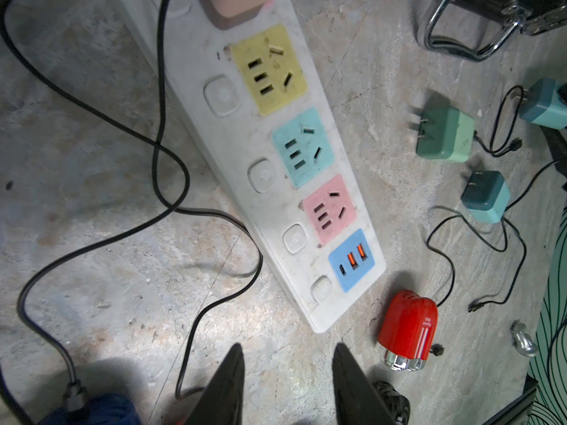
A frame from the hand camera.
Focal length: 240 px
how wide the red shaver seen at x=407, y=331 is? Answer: 4.8 cm
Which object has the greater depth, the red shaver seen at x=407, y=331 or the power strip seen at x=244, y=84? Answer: the red shaver
